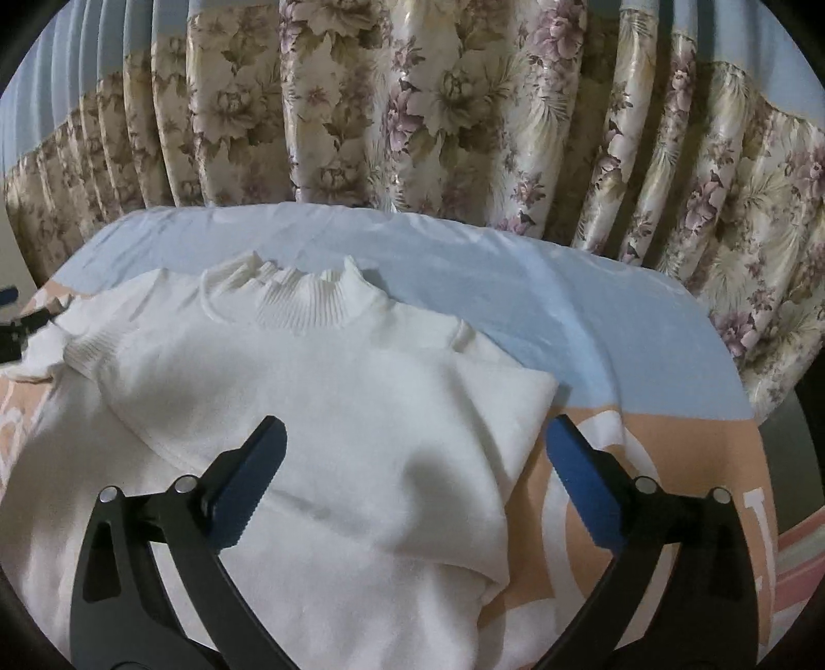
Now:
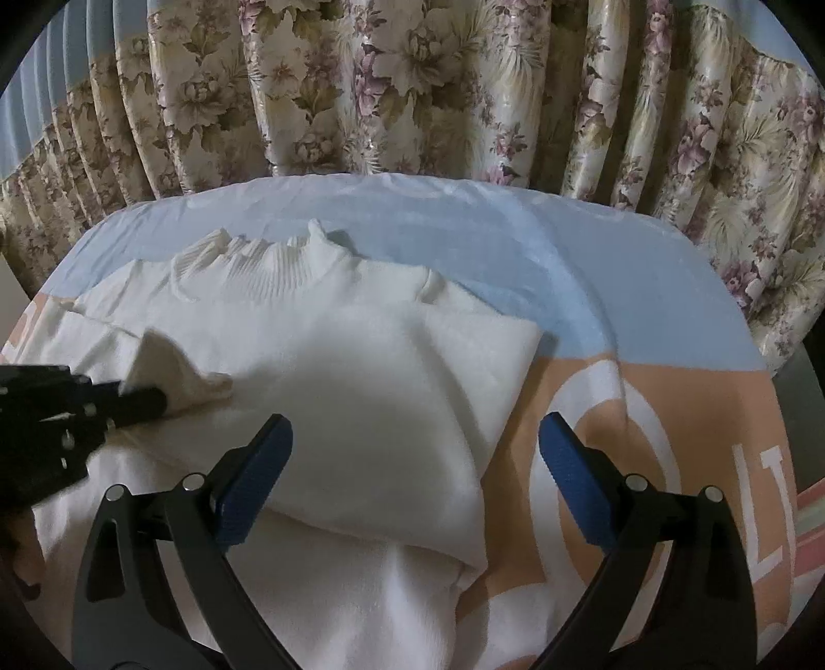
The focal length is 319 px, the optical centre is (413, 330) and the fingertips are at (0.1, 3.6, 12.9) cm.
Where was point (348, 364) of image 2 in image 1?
[385, 402]
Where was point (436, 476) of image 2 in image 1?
[469, 504]
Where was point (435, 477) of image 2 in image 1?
[468, 505]
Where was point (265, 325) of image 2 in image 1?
[301, 356]
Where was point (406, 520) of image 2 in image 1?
[440, 541]
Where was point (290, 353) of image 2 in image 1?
[326, 385]
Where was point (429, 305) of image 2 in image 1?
[460, 354]
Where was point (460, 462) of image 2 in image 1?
[489, 493]
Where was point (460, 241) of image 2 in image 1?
[483, 290]
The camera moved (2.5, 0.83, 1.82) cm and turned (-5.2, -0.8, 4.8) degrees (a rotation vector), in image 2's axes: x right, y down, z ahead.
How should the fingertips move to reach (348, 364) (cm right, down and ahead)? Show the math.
Match in image 1: (385, 402)
Lens distortion: small
Corrected for the turn = (385, 402) rotated by (5.2, 0.8, -4.8) degrees = (395, 374)
Disparity in x = 395 - 348 = 47 px
Pixels from centre = 395 - 413 = -18 px
Depth = (focal length * move right - pixels from centre * move ahead) / disparity = (319 * 2.5 - (-18) * 1.82) / 47 = (797.5 - (-32.76)) / 47 = 830.26 / 47 = 17.7 cm
Right of the camera = (x - centre x) * depth / focal length = (348 - 413) * 17.7 / 319 = -3.6 cm
Down from the camera = (y - centre y) * depth / focal length = (364 - 330) * 17.7 / 319 = 1.9 cm
From the fingertips = (right, down, depth) - fingertips = (-3.6, 1.9, 17.7) - (0.1, 3.6, 12.9) = (-3.7, -1.7, 4.8) cm
Would the fingertips close on that exact spot? no
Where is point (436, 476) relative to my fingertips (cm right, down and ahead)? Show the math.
Match in image 1: (469, 504)
Lens distortion: too large to triangulate
Depth ~ 12.3 cm
Right of the camera ~ 1.0 cm
Down from the camera ~ 6.1 cm
From the fingertips = (right, down, depth) - fingertips = (1.0, 6.1, 12.3) - (0.1, 3.6, 12.9) = (0.9, 2.5, -0.6) cm
Would the fingertips close on that exact spot? no
